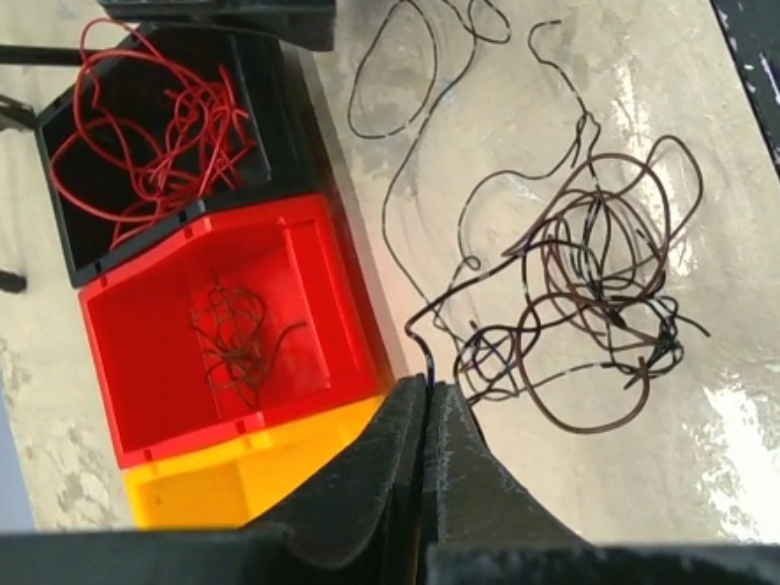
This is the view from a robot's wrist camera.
[request] Given the location of the black bin at (282, 170), what camera-frame translation (left/right, up/down, forward/back) would bring the red bin at (168, 316) to it?
1. left: 103 millimetres, up: 88 millimetres, back: 84 millimetres
2. right: 103 millimetres, up: 88 millimetres, back: 84 millimetres
3. left: 103 millimetres, down: 88 millimetres, back: 84 millimetres
4. right: 103 millimetres, down: 88 millimetres, back: 84 millimetres
[reply] 2
[request] Is the red bin at (168, 316) wider than 60 millimetres across?
1. Yes
2. No
[reply] 1
[request] Given the yellow bin at (219, 487), is the red bin at (168, 316) down or up from it in the picture?
1. up
2. down
[reply] 1
